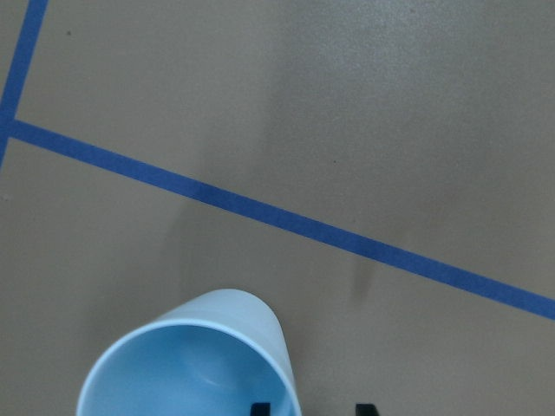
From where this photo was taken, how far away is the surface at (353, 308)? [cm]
21.3 cm.
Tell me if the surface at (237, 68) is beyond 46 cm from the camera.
No.
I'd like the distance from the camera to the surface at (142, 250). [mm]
217 mm.
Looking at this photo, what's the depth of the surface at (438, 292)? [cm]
21.0 cm.
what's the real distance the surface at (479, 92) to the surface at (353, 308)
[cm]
12.9 cm.
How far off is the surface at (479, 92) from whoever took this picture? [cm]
20.2 cm.
